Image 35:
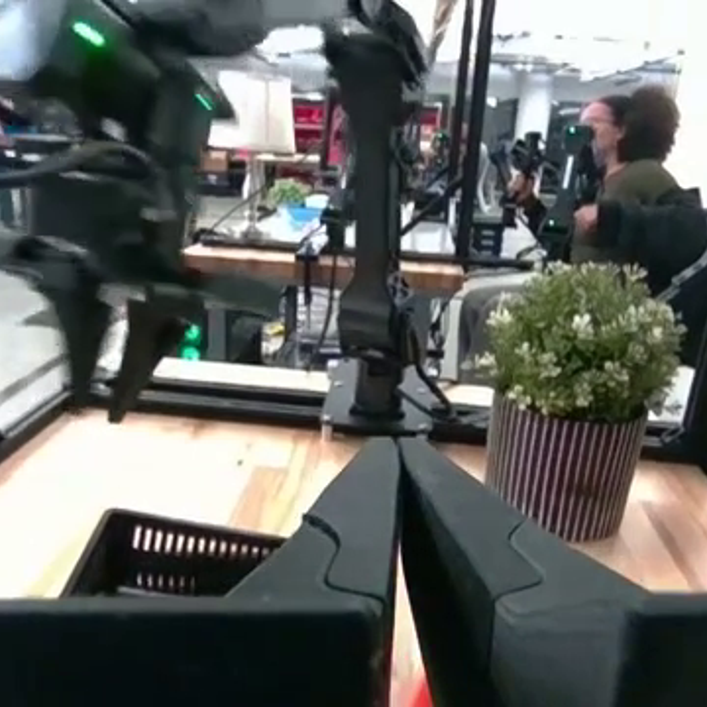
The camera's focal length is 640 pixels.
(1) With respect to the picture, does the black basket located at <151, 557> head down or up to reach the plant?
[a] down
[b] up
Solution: b
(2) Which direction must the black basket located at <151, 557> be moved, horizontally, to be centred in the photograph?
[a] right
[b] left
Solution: a
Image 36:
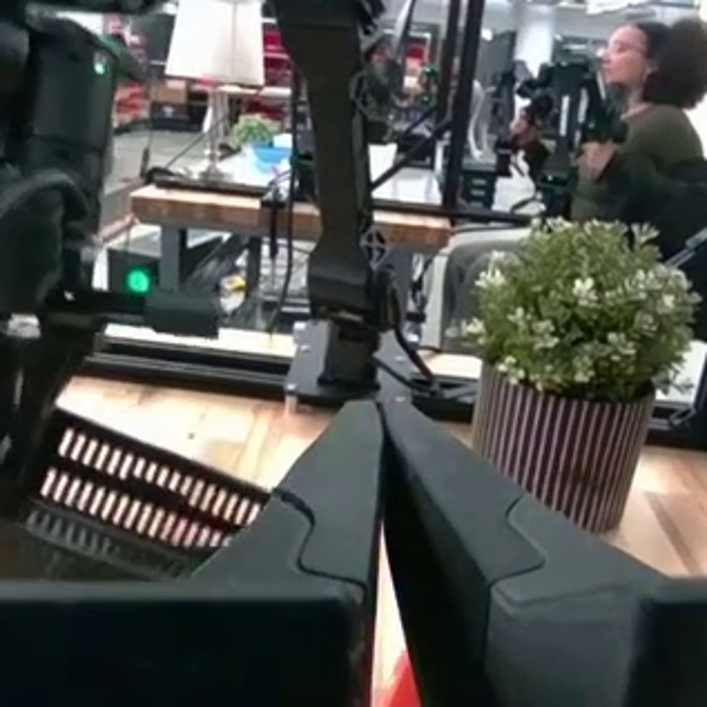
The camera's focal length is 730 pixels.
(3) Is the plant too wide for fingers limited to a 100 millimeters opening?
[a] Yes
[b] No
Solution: a
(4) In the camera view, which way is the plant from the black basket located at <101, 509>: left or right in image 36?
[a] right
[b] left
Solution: a
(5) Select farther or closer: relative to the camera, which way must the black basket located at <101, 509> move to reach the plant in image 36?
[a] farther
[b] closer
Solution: a
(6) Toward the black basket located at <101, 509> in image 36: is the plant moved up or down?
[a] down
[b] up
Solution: a
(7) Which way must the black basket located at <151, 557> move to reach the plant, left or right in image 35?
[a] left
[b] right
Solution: b
